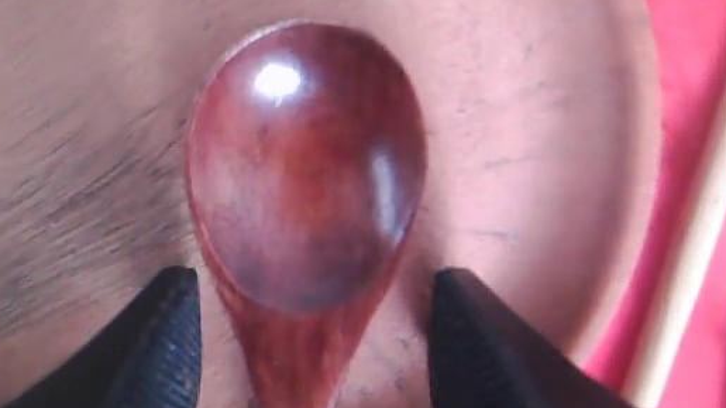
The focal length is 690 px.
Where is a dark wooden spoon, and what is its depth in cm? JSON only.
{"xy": [305, 168], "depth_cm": 11.1}
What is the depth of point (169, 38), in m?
0.125
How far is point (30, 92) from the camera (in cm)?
12.5
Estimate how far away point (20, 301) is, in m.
0.128
